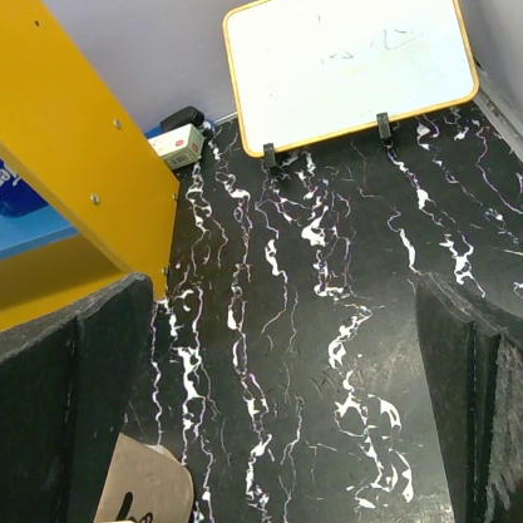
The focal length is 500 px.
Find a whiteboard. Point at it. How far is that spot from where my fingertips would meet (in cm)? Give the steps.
Where the fingertips would meet: pixel (282, 282), depth ≈ 14.9 cm
Whiteboard: pixel (363, 43), depth ≈ 61.3 cm
Forward = object depth − fingertip depth = 61.3 − 14.9 = 46.4 cm
Right of the fingertips ≈ 7.5 cm
Down from the fingertips ≈ -24.5 cm
Distance = √(forward² + right² + down²) = √(46.4² + 7.5² + (-24.5)²) = 53.0 cm
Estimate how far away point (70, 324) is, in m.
0.10
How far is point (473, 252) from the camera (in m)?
0.47
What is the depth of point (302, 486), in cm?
39.0
